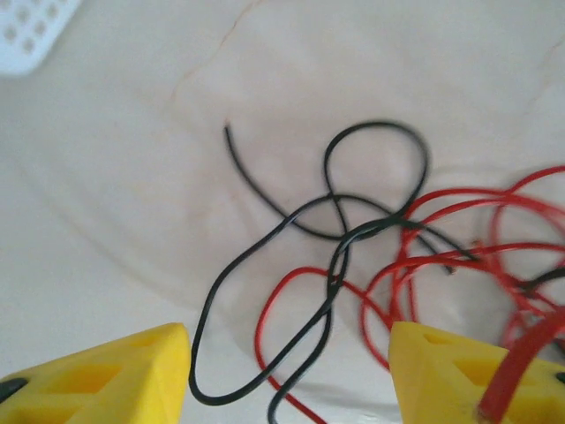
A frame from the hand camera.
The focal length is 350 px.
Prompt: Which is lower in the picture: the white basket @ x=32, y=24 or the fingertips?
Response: the fingertips

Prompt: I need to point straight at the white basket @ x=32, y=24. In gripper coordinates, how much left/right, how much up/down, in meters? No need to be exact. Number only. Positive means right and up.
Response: (-0.12, 0.08)

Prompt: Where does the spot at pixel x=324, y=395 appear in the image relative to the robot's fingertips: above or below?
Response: below

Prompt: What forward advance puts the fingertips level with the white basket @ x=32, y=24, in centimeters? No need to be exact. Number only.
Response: 11

